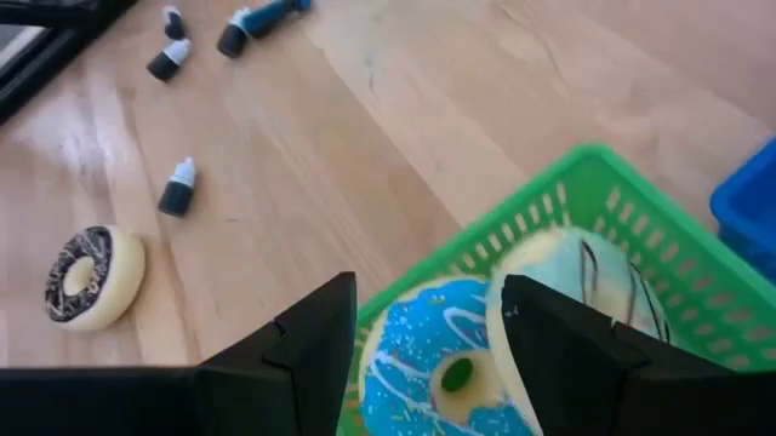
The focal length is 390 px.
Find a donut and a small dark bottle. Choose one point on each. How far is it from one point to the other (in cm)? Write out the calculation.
Donut: pixel (95, 276), depth ≈ 28.5 cm
Small dark bottle: pixel (178, 189), depth ≈ 30.5 cm
Difference in the image plane ≈ 8.3 cm
Depth difference = 30.5 − 28.5 = 2.0 cm
Straight-line distance = √(difference in the image plane² + depth difference²) = √(8.3² + 2.0²) = 8.5 cm
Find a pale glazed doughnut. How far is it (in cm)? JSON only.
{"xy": [566, 258], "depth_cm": 13.9}
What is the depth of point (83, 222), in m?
0.363
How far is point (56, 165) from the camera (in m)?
0.417
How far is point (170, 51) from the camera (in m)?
0.379
